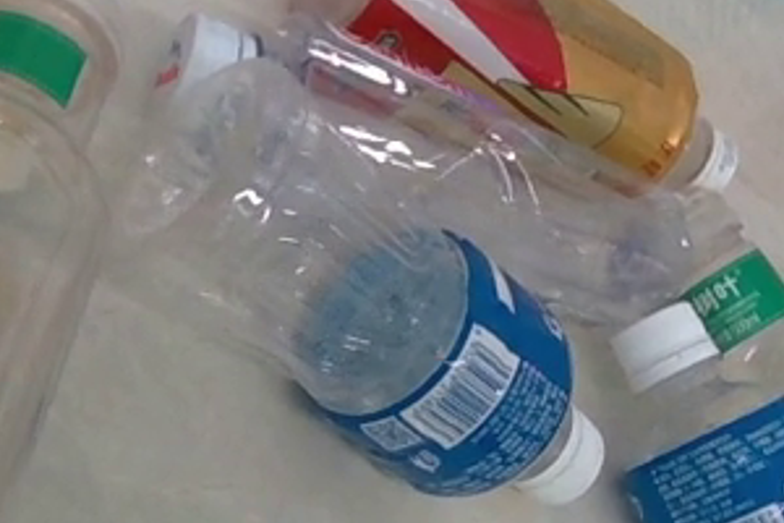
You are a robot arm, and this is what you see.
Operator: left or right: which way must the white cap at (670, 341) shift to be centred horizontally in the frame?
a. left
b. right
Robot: a
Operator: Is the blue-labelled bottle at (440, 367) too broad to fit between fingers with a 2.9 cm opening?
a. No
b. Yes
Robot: b
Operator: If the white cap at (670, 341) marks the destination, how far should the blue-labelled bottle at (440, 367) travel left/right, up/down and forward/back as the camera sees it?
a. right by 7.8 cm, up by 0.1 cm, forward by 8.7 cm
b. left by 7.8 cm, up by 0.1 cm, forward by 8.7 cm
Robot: a
